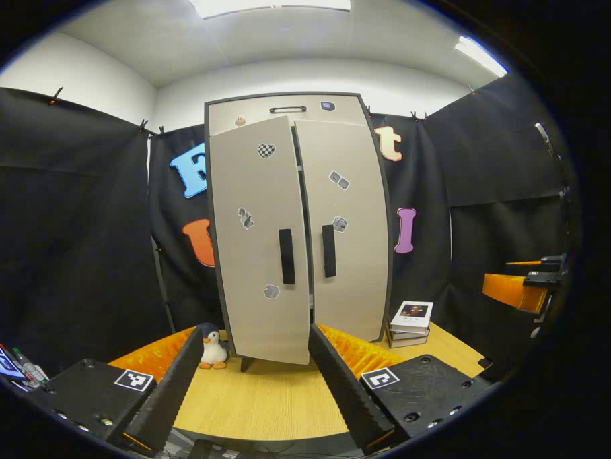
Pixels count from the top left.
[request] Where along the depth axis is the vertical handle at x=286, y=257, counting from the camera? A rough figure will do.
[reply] 47cm.
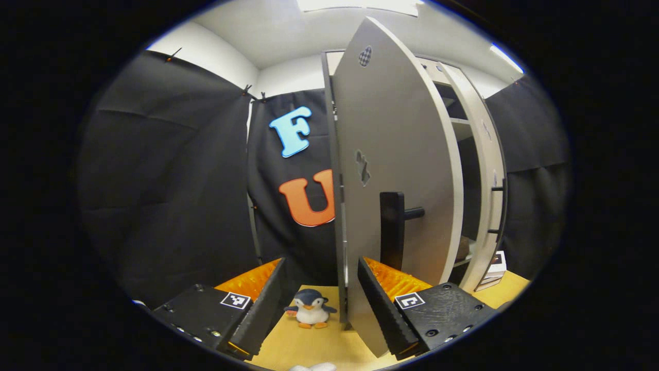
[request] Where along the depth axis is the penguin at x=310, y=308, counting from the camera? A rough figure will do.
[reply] 46cm.
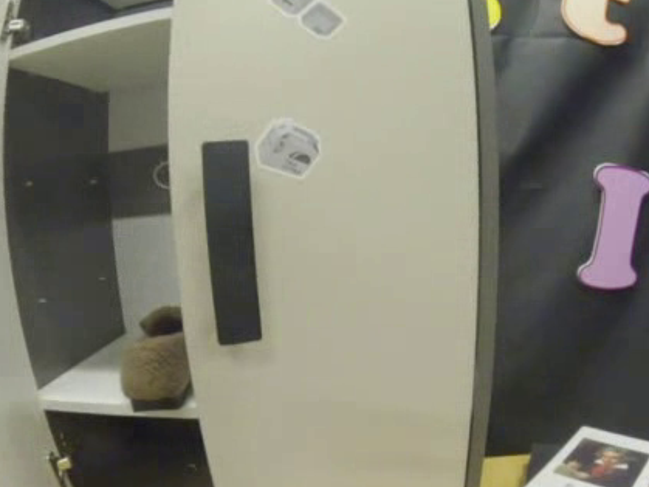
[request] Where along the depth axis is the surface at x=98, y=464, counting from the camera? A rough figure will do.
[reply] 56cm.
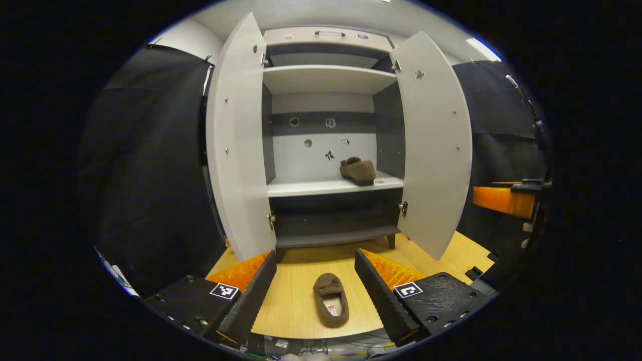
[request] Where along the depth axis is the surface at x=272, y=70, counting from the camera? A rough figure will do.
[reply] 37cm.
